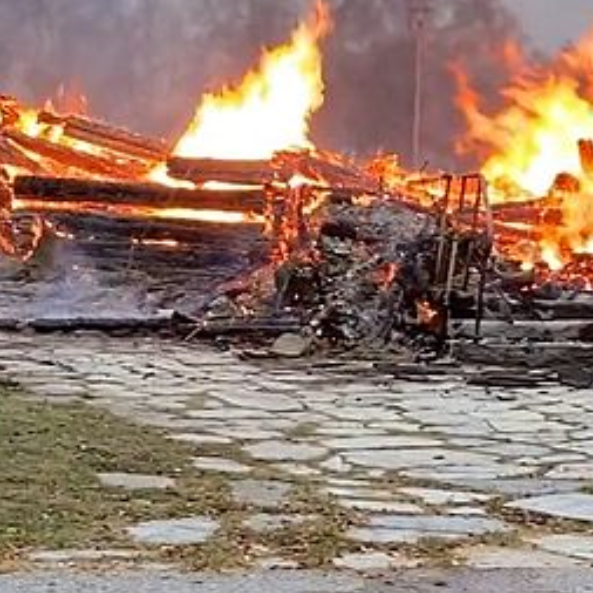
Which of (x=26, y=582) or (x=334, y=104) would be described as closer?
(x=26, y=582)

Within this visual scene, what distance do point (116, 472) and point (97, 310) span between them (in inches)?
412

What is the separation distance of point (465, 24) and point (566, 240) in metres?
13.7

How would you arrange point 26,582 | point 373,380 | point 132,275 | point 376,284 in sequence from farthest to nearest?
point 132,275
point 376,284
point 373,380
point 26,582

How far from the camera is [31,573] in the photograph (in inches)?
221

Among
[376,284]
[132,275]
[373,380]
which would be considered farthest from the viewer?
[132,275]

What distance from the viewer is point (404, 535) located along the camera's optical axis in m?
6.33

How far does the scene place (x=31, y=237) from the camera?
19.5m

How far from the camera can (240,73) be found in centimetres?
2511

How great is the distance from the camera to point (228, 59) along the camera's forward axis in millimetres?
30057

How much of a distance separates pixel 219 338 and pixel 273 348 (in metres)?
1.17

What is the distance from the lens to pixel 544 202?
63.5 ft

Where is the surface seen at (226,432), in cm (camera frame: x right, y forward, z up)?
(-42, 919, -80)

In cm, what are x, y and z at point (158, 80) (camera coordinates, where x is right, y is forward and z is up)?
(-270, 3096, 421)

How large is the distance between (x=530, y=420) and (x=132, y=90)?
21814mm

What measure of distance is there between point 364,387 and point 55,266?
8169 millimetres

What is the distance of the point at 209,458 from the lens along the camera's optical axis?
26.9ft

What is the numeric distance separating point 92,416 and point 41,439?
1150 mm

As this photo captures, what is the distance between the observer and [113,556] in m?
5.89

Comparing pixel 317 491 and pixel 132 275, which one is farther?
pixel 132 275

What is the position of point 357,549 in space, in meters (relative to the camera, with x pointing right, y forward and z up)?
(0.24, 6.05, -0.99)

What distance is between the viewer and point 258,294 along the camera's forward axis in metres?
16.9

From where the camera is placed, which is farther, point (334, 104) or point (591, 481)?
point (334, 104)
